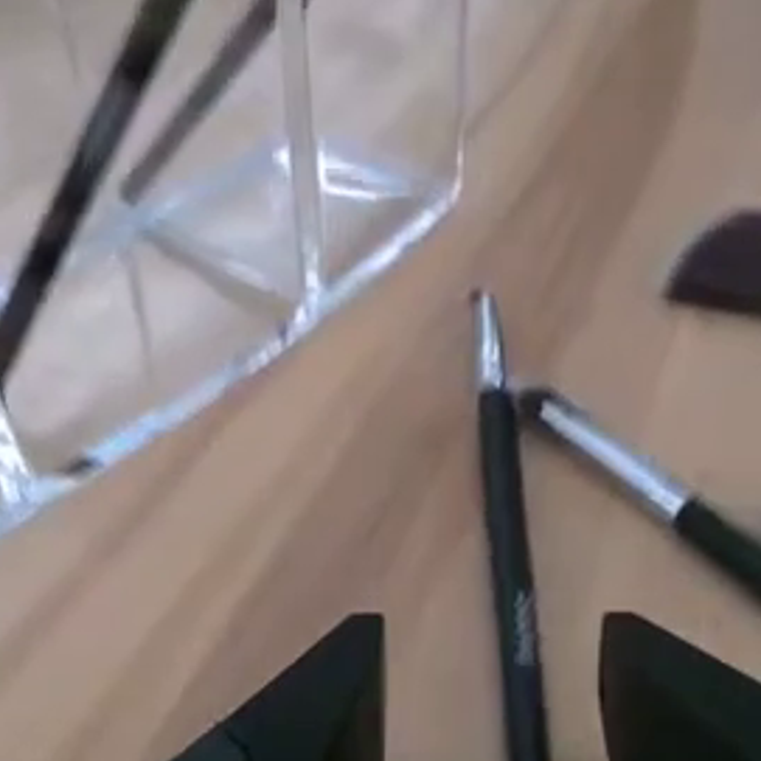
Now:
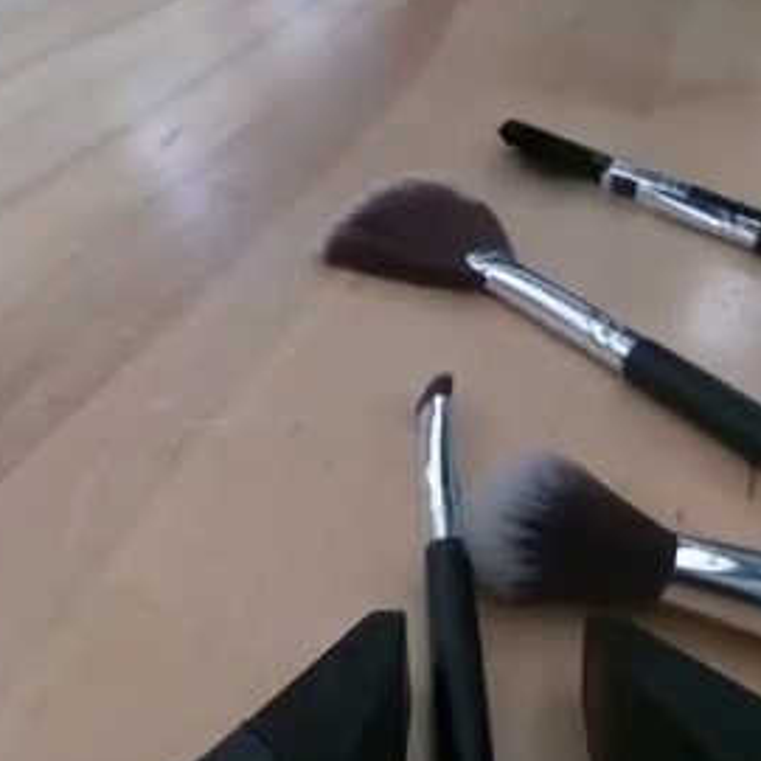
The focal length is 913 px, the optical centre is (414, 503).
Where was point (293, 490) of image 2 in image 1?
hidden
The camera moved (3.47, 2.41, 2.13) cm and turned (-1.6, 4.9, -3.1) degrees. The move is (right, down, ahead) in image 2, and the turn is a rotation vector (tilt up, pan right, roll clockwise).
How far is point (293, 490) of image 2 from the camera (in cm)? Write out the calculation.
In image 1: hidden, so can't triangulate
Estimated depth ≈ 12.7 cm
